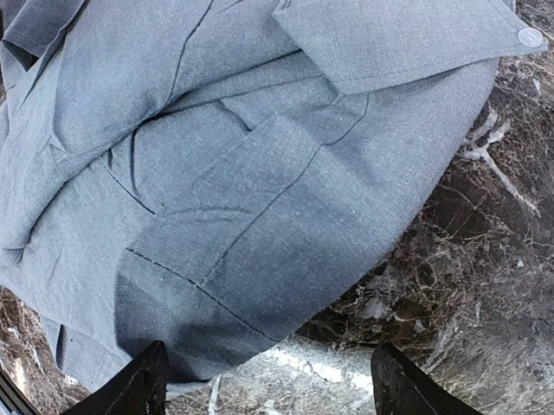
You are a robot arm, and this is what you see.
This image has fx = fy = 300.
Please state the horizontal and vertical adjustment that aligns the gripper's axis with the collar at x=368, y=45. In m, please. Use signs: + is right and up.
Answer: 0.041, 0.103
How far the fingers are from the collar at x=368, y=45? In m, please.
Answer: 0.127
